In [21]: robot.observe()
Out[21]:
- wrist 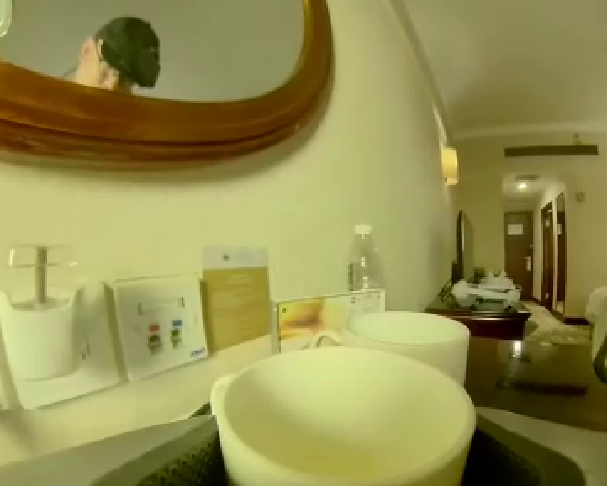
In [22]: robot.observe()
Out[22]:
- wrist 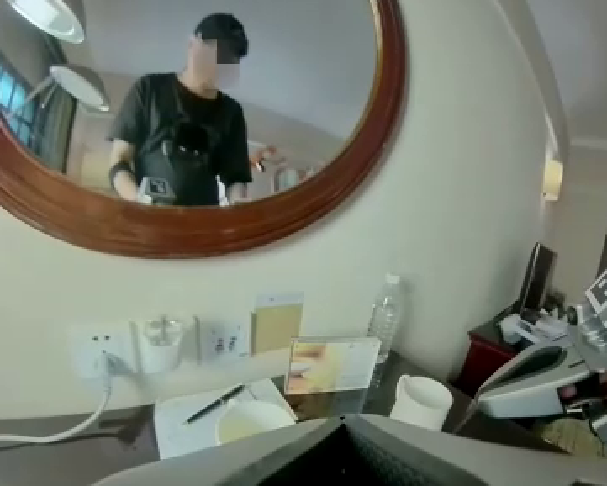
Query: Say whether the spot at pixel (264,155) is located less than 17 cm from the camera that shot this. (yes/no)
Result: no
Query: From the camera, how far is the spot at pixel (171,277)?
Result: Roughly 35.3 cm from the viewpoint.
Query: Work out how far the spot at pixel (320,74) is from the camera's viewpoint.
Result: Somewhere near 41.9 cm.
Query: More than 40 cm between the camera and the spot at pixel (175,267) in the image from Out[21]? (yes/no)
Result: no
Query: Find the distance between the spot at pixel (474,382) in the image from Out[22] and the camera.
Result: Somewhere near 93.6 cm.
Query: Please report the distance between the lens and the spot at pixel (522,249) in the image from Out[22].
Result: Depth: 138.2 cm.
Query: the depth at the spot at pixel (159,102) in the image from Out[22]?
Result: It's 30.7 cm away.
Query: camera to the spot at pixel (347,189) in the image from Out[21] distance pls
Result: I'd say 54.9 cm.
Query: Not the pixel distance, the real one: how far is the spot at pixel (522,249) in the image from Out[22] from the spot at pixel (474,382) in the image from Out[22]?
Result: Somewhere around 104.4 cm.
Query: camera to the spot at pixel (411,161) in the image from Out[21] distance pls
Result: Somewhere near 105.6 cm.
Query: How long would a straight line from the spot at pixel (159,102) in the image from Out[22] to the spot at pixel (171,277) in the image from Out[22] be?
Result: Close to 24.1 cm.
